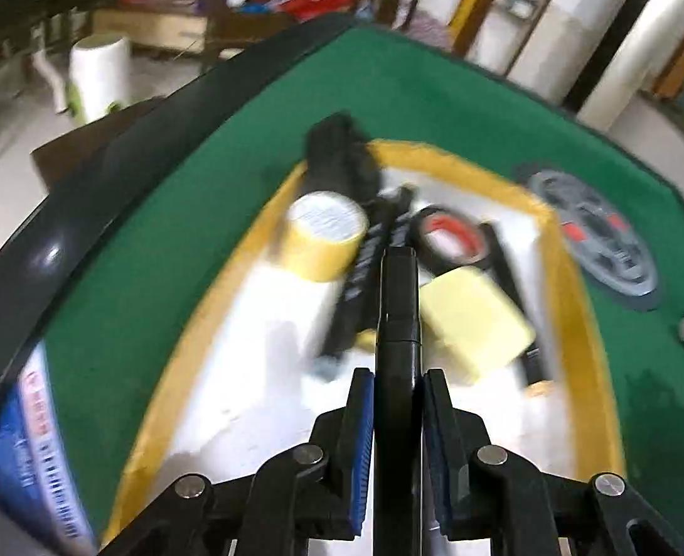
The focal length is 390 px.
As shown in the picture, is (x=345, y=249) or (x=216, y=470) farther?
(x=345, y=249)

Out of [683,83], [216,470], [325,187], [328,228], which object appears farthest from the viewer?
[683,83]

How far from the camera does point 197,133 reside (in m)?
0.274

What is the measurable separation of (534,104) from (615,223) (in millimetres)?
337

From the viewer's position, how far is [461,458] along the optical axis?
72 millimetres

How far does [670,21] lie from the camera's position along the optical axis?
1.057m

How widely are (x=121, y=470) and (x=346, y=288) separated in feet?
0.467

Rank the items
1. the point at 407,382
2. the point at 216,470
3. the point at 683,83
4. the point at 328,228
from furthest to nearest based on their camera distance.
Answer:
the point at 683,83 → the point at 328,228 → the point at 216,470 → the point at 407,382

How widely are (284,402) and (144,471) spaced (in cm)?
7.0

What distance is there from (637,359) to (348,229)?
265 millimetres

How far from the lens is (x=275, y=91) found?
0.353 meters

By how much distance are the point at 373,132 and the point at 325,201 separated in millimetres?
173

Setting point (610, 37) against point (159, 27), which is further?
point (159, 27)

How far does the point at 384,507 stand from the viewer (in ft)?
0.303

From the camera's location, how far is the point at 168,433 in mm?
133

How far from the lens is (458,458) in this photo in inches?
2.83

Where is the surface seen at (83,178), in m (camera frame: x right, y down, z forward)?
(-0.178, -0.066, 0.213)

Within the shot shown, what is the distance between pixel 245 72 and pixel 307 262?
0.279m

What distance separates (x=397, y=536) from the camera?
87 mm

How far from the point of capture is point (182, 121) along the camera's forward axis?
10.97 inches

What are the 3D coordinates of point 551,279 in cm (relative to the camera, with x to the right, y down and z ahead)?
(14.4, 0.1, 23.8)

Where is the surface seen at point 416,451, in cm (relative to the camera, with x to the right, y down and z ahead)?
(2.0, 4.9, 10.0)
